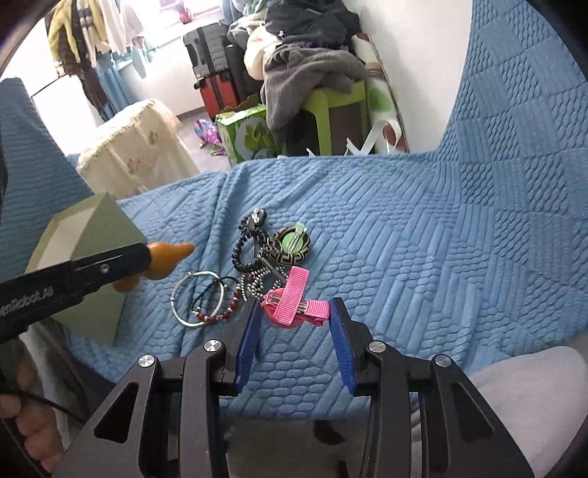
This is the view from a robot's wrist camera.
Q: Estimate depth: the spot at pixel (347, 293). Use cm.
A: 21.9 cm
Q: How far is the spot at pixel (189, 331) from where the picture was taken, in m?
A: 0.207 m
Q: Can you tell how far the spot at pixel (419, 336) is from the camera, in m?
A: 0.180 m
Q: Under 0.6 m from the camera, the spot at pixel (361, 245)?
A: yes
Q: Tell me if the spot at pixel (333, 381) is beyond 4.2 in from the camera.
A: yes
